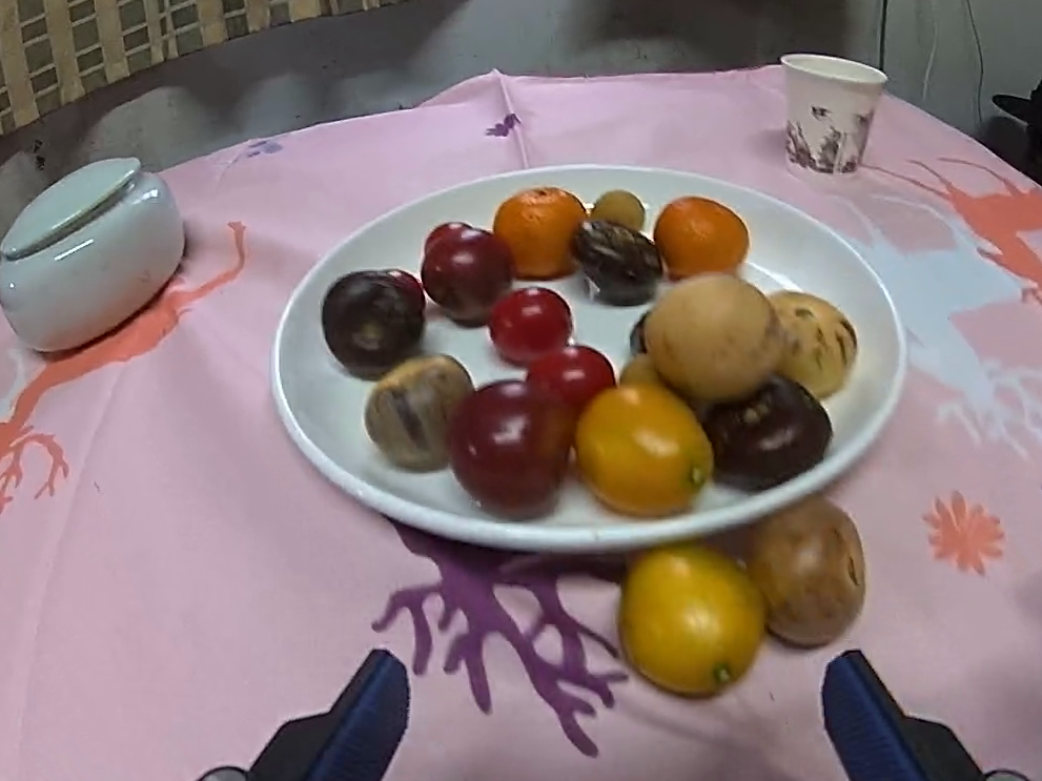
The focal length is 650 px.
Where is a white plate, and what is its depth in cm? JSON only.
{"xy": [865, 310], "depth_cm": 25.4}
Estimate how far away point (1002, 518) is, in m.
0.212
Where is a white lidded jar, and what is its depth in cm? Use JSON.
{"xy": [86, 253], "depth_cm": 25.6}
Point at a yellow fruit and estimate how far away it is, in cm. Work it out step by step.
Position in the image: (690, 618)
Edges: (622, 592), (759, 650)
Size in the image = √((759 − 622)² + (650 − 592)²) = 149 px
Physical size ≈ 3.8 cm
Distance = focal length × physical size ÷ size in the image = 650 × 3.8 ÷ 149 = 16.6 cm
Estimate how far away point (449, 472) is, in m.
0.208
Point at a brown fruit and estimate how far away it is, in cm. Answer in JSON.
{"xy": [803, 570], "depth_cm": 16.8}
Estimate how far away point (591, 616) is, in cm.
18.7
